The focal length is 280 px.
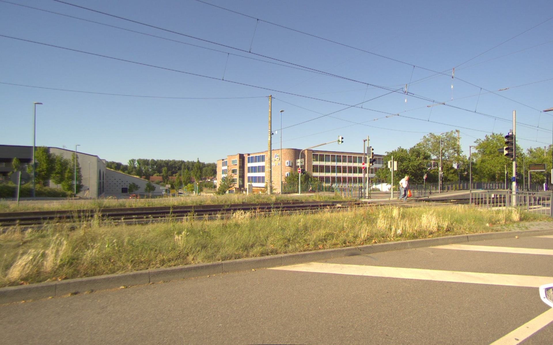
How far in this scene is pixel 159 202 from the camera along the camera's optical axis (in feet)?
41.6

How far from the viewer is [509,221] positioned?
8905 mm

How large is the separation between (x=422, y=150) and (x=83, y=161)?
277 ft

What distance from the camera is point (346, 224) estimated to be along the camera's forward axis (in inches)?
264

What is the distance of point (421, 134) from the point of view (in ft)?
185

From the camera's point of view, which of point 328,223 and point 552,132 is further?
point 552,132

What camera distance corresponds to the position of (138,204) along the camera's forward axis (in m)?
12.0

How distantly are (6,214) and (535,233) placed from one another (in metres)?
16.5

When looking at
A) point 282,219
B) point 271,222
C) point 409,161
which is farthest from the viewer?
point 409,161

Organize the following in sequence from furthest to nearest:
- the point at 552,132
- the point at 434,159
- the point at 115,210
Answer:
the point at 434,159
the point at 552,132
the point at 115,210

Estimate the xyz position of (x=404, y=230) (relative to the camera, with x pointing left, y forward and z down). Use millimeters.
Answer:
(-2888, 6507, 1239)

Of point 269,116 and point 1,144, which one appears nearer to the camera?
point 269,116

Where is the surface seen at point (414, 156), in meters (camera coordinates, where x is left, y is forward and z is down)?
(-23.22, 48.47, -3.00)

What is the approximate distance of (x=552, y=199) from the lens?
11.0 metres

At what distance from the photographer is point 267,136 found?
35.4 meters

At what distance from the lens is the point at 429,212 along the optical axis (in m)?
8.04

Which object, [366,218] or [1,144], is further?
[1,144]

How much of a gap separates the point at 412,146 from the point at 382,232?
165 ft

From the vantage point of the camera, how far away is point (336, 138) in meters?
29.8

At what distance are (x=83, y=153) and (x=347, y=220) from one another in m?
90.1

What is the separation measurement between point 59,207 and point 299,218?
9.80 m

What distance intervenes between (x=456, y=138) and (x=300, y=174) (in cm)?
3305

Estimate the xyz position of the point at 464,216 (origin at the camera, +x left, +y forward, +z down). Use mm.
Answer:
(-5451, 8305, 1173)
